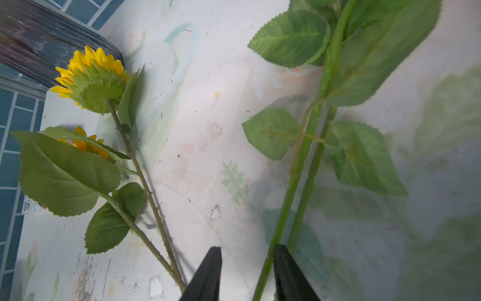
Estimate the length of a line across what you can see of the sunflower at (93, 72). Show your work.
Physical size ≈ 7.1 cm
Edges: (77, 104), (104, 52)
Apparent size = √((104 - 77)² + (104 - 52)²) = 59 px
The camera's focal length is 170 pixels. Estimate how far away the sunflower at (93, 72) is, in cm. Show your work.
Distance from the camera = focal length · physical size / apparent size = 170 · 7.1 / 59 = 20.5 cm
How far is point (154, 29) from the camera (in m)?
0.254
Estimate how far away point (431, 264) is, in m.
0.082
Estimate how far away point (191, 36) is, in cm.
20.7
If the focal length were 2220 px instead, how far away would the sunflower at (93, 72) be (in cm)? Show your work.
Distance from the camera = focal length · physical size / apparent size = 2220 · 7.1 / 59 = 267.2 cm
